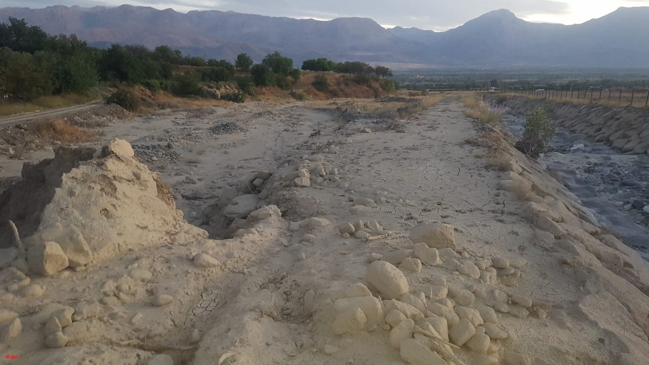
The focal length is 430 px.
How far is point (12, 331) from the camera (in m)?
3.05
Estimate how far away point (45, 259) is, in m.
3.71
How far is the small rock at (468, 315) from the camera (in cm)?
352.3
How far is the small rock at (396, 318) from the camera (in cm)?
330.7
